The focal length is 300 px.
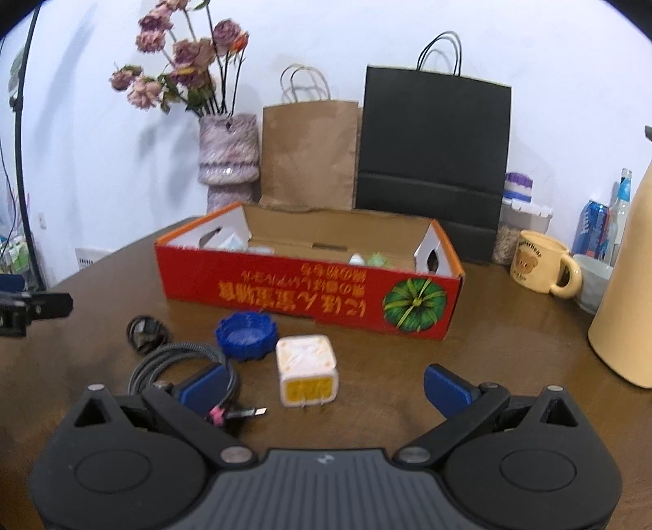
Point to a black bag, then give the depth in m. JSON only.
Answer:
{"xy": [434, 151], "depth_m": 0.439}

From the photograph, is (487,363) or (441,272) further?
(441,272)

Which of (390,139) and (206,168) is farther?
(206,168)

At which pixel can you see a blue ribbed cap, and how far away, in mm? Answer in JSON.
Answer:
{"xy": [247, 334], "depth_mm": 256}

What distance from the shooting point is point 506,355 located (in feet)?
0.873

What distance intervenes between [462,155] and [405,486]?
0.508m

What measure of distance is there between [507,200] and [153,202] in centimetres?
89.9

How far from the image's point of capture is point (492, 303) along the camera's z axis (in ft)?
1.191

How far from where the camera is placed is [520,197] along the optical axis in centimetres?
43.3

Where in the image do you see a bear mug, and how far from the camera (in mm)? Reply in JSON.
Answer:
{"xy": [538, 267], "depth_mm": 391}

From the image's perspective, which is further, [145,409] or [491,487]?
[145,409]

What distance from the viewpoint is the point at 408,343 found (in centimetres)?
28.3

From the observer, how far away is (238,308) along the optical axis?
0.320 meters

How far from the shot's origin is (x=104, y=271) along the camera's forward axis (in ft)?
1.325

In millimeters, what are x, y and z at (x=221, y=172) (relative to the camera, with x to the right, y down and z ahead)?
(-212, -242, 541)

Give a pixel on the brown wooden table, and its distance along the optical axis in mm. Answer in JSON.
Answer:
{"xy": [489, 367], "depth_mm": 252}

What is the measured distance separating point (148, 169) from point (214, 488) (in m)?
0.938

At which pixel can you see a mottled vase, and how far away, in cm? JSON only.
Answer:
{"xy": [228, 157], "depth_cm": 52.9}

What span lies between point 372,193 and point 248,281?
30.1 centimetres

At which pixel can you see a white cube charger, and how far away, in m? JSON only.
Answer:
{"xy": [307, 370], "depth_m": 0.199}

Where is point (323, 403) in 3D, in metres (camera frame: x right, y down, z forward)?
(-0.003, 0.080, 0.213)

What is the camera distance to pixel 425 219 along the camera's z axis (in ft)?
1.477

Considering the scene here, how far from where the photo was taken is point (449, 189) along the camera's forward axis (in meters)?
0.458
